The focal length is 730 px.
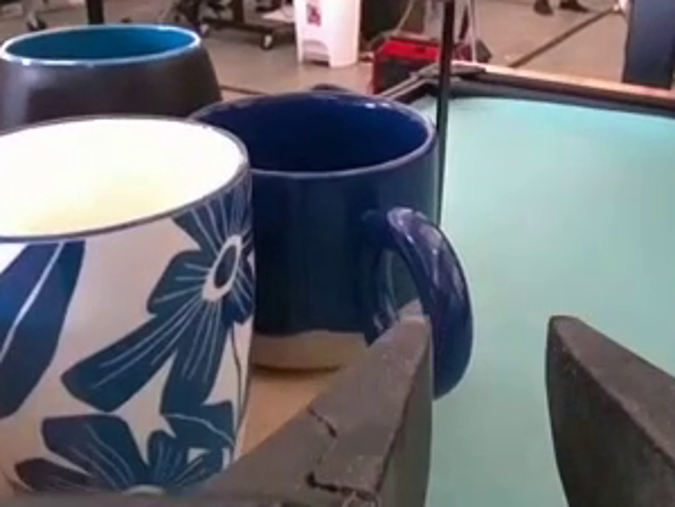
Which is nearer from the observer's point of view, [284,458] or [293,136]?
[284,458]

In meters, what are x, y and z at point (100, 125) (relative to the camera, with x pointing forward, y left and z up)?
(0.233, 0.072, 0.040)

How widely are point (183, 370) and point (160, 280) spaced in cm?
2.9

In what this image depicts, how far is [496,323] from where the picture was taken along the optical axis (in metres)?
0.400

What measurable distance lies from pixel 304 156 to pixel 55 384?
7.30 inches

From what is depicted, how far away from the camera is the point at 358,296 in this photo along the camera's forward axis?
27.9cm

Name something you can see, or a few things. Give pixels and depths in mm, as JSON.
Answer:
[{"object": "blue-flowered mug", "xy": [95, 294], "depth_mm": 174}, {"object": "navy mug", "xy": [340, 224], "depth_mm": 264}]

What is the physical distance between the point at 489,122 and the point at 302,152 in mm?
397

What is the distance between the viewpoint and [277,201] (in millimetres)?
260

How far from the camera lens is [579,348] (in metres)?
0.090

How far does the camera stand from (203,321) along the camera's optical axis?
195 mm

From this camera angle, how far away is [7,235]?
0.169 metres

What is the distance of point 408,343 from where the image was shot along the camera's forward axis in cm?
9.5

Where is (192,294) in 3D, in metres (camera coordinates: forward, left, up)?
(0.188, 0.036, -0.010)

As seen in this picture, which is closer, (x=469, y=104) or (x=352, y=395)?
(x=352, y=395)

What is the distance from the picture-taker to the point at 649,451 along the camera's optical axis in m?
0.068

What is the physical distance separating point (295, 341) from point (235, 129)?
10.2 cm

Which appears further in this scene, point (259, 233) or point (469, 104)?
point (469, 104)
